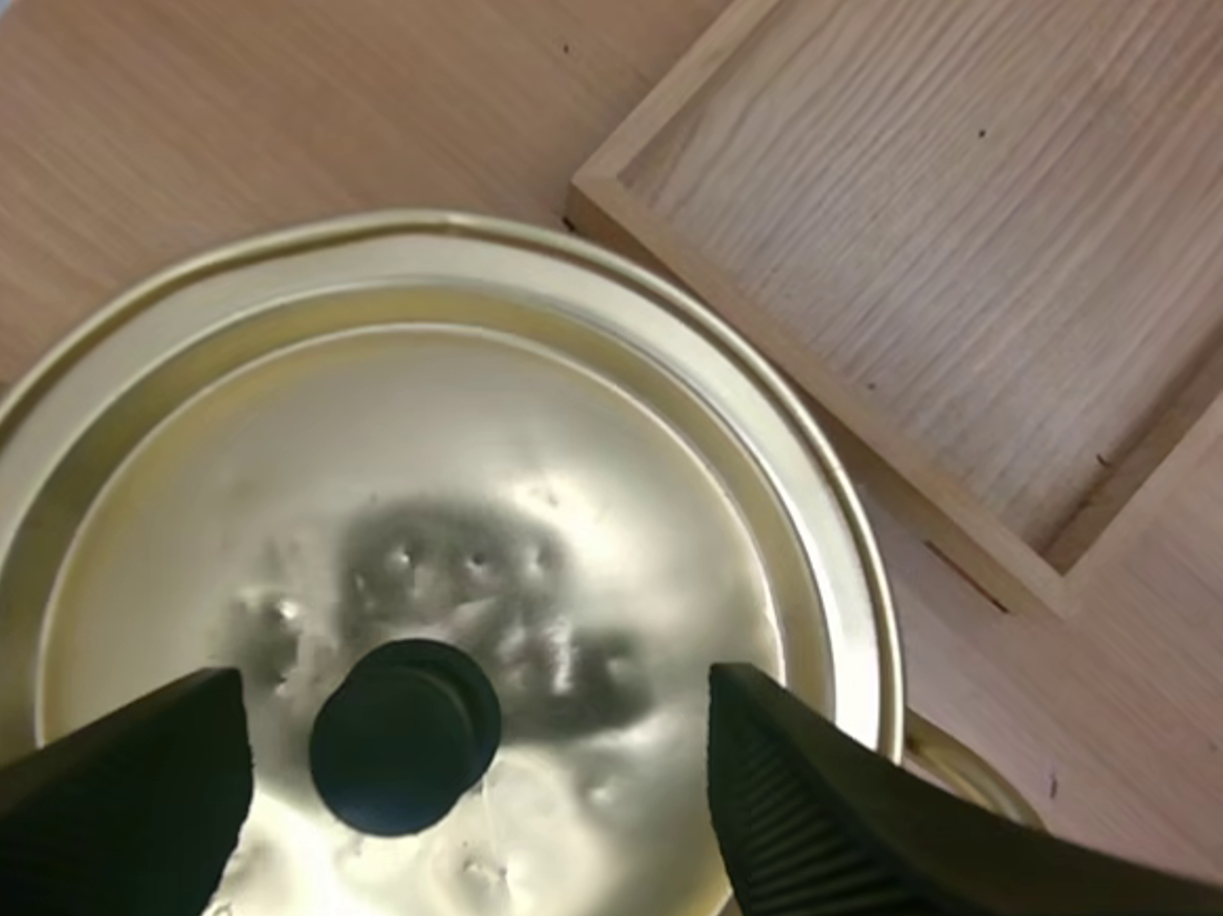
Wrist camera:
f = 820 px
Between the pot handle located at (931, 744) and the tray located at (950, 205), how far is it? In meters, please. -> Approx. 0.144 m.
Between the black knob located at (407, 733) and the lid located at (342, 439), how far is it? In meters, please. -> Approx. 0.055 m.
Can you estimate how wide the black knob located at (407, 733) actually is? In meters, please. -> Approx. 0.032 m.
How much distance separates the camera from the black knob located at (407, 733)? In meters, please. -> Approx. 0.114 m.
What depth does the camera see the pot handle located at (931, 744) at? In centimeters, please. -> Approx. 14.6 cm.
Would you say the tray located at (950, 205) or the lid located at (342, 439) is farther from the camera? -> The tray.
